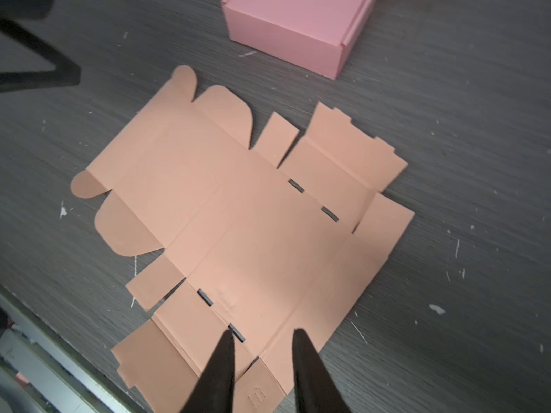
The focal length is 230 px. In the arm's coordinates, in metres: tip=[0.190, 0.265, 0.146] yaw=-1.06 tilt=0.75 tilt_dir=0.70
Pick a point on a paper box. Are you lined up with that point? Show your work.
Paper box: pixel (278, 241)
Spot straight below the gripper: (287, 302)
Gap right in the image ≈ -0.008 m
Gap up in the image ≈ 0.056 m
Image right, in the arm's axes = (cos(yaw), sin(yaw)) = (cos(-1.06), sin(-1.06)) = (0.489, -0.872)
Image up, in the arm's axes = (-sin(yaw), cos(yaw)) = (0.872, 0.489)
Move = gap right × image right + gap up × image up = -0.008 × (0.489, -0.872) + 0.056 × (0.872, 0.489) = (0.045, 0.034) m
Target = tip + move = (0.190, 0.265) + (0.045, 0.034) = (0.235, 0.299) m
Length of the move = √(0.045² + 0.034²) = 0.056 m
Lined up (within 0.02 m)? 0.056 ≥ 0.02, so no
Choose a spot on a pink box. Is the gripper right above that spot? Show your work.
Pink box: pixel (308, 32)
Spot straight below the gripper: (287, 302)
Gap right in the image ≈ 0.034 m
Gap up in the image ≈ 0.257 m
Image right, in the arm's axes = (cos(yaw), sin(yaw)) = (cos(-1.06), sin(-1.06)) = (0.489, -0.872)
Image up, in the arm's axes = (-sin(yaw), cos(yaw)) = (0.872, 0.489)
Move = gap right × image right + gap up × image up = 0.034 × (0.489, -0.872) + 0.257 × (0.872, 0.489) = (0.241, 0.096) m
Target = tip + move = (0.190, 0.265) + (0.241, 0.096) = (0.431, 0.361) m
Length of the move = √(0.241² + 0.096²) = 0.259 m
Lined up (within 0.02 m)? 0.259 ≥ 0.02, so no
